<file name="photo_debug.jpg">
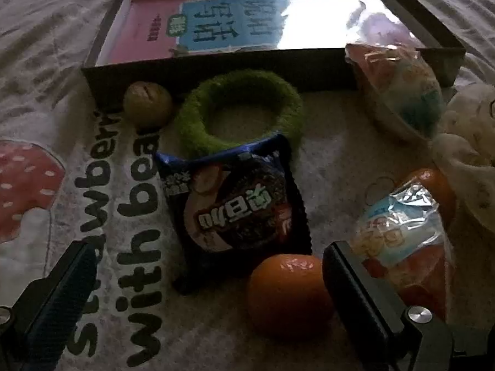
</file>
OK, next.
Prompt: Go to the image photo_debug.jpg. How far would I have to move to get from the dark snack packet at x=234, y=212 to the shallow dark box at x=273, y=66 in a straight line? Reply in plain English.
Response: Close to 4.4 inches.

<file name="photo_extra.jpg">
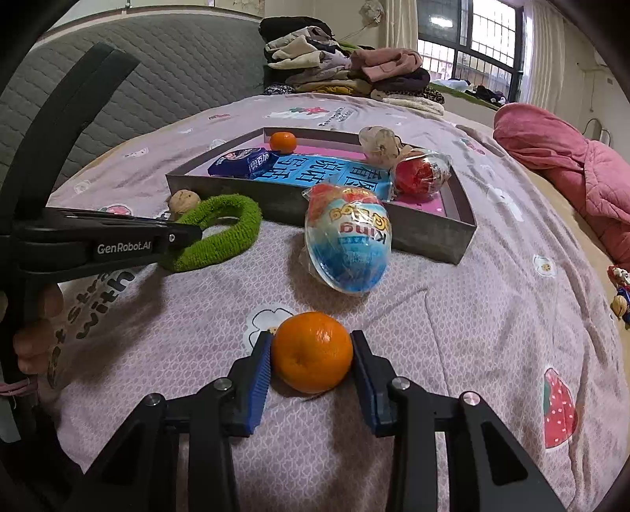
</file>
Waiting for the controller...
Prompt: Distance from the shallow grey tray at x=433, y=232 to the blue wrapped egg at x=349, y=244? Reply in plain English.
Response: Approximately 3.3 inches.

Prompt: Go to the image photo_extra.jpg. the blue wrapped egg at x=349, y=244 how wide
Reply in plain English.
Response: That'd be about 1.9 inches.

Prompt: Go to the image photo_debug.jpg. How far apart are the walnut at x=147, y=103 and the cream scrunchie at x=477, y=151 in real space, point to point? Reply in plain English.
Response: Just about 7.4 inches.

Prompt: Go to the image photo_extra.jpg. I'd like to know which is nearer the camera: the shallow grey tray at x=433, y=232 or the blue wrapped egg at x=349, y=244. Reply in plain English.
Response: That would be the blue wrapped egg.

